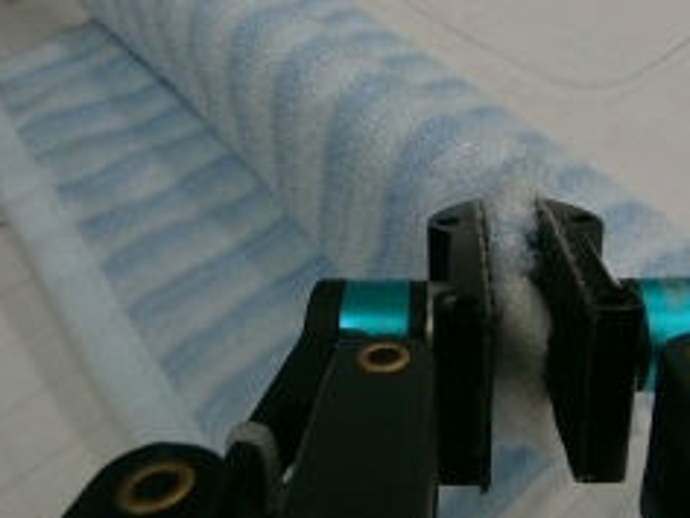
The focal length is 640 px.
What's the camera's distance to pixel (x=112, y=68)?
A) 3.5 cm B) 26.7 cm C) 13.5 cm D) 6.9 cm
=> B
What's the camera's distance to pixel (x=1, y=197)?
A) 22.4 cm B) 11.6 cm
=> A
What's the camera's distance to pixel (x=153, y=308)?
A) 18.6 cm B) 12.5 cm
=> A
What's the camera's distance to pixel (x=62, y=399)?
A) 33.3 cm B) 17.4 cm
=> B
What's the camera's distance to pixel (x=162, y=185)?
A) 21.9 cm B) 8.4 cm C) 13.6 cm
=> A
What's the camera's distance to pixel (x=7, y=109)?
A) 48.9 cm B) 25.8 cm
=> B
